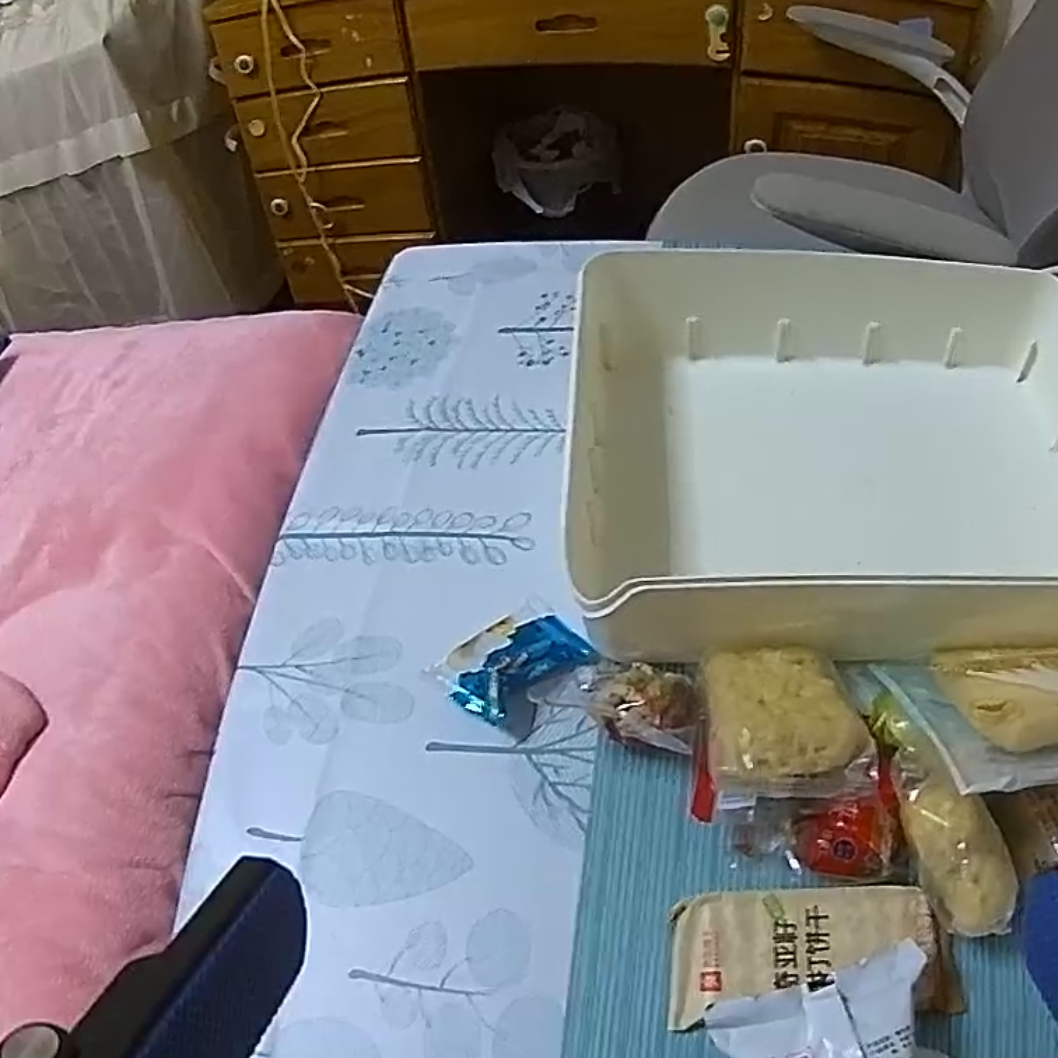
Which way should the camera pan to push the beige cracker pack out of the frame as quickly as possible: right or left?
Left
If the image were flipped vertically, which would be further left, the beige cracker pack or the blue wrapper?
The blue wrapper
Suppose a detector swapped the horizontal pixel positions of the blue wrapper and the noodle cake, with x growing rightward. Would the x-value it gives the noodle cake be too small or too large?
Too small
If the two vertical halves of the frame changed places, would the noodle cake be found to the left of the centre line?
Yes
